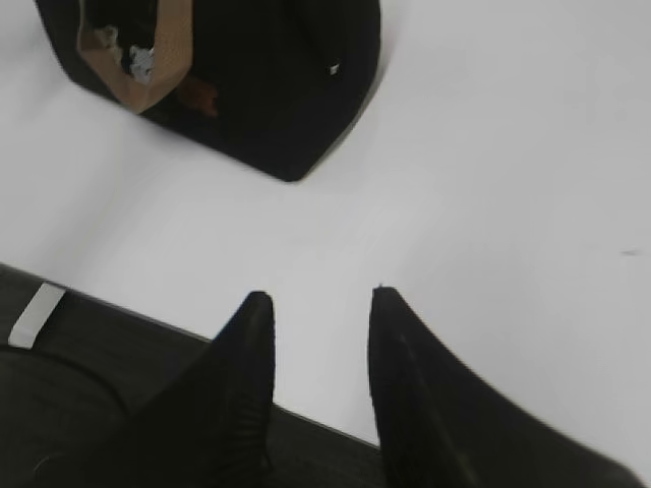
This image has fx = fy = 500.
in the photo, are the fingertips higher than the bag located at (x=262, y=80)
No
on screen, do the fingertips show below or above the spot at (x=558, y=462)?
Above
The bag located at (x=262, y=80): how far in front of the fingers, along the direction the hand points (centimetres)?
24.7 cm
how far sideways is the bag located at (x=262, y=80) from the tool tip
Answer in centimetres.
Left: 3.5 cm
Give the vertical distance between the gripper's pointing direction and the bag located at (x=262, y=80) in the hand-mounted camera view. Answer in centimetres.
Up: 2.3 cm
